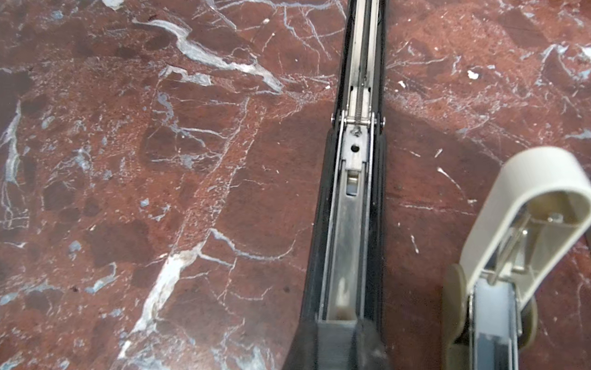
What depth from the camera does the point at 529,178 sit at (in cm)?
8.0

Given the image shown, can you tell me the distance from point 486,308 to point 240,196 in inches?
4.76

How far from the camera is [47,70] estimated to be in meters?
0.224

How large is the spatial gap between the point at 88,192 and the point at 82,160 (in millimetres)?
20

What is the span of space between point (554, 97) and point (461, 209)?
0.087m

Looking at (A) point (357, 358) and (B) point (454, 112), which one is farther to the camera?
(B) point (454, 112)

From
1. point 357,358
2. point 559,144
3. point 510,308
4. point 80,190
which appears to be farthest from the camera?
point 80,190

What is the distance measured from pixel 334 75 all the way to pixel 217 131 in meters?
0.076

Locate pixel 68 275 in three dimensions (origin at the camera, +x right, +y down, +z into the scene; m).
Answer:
(-0.110, 0.040, 0.173)

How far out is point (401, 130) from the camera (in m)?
0.166

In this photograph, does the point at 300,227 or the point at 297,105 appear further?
the point at 297,105

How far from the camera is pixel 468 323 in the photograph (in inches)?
4.58

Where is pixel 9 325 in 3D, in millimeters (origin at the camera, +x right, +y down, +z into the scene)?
(-132, 60, 170)

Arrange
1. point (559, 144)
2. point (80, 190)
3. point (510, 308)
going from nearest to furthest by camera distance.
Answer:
point (510, 308)
point (559, 144)
point (80, 190)

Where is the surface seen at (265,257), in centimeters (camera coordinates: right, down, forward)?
(-1.4, 3.2, 15.8)

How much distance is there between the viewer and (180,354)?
0.495ft

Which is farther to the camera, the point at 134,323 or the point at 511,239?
the point at 134,323

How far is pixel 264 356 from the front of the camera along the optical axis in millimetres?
144

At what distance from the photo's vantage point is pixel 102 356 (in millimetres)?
157

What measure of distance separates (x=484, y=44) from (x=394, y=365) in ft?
0.572

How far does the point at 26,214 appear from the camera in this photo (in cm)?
18.9

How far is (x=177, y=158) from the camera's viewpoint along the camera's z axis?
0.185 m

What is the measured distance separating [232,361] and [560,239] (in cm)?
13.3
